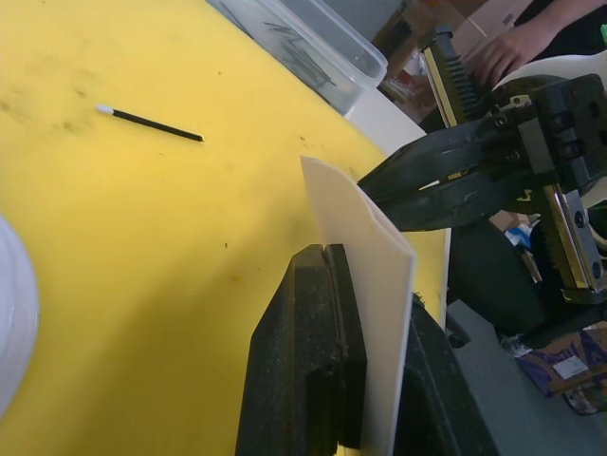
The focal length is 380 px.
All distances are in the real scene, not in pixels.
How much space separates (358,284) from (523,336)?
3.566 ft

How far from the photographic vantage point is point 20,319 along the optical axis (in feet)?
0.379

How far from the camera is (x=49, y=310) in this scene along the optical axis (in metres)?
0.132

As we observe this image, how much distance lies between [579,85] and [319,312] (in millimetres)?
127

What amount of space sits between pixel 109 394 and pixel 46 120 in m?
0.135

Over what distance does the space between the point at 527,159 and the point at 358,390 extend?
0.365 feet

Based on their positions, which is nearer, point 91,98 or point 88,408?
point 88,408

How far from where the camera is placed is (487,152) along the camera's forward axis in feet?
0.428

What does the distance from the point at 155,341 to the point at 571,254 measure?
0.518ft

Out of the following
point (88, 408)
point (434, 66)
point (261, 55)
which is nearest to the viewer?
point (88, 408)

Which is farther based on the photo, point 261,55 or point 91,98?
point 261,55

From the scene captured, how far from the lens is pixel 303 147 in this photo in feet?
0.982

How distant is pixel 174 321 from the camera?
0.503 feet

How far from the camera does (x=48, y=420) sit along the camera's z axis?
0.114 m

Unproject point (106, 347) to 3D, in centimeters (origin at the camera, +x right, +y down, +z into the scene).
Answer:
(-7.1, 4.3, 13.4)

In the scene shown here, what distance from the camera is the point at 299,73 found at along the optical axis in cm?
40.3

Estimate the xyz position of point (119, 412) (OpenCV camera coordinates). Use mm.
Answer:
(-62, 62, 124)

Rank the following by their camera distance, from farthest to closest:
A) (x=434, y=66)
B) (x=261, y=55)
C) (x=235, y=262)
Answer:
(x=261, y=55) > (x=235, y=262) > (x=434, y=66)

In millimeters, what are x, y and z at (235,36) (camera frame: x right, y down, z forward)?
(-65, -186, 359)

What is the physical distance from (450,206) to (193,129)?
0.172 m

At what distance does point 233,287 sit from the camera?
7.13 inches

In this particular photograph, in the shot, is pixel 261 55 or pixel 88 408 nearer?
pixel 88 408

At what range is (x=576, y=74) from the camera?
146 millimetres
